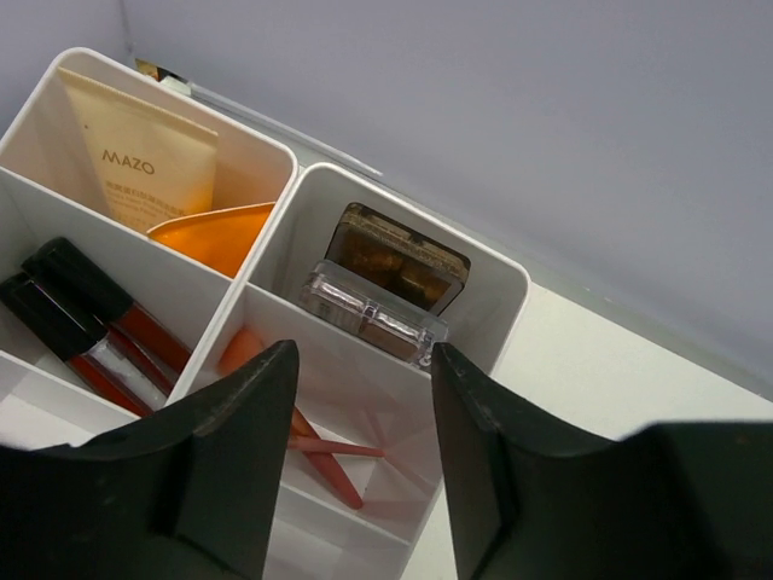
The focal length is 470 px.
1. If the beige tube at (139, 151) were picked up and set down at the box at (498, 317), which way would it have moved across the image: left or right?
right
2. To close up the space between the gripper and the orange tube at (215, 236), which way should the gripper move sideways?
left
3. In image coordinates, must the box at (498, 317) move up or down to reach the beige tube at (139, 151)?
up
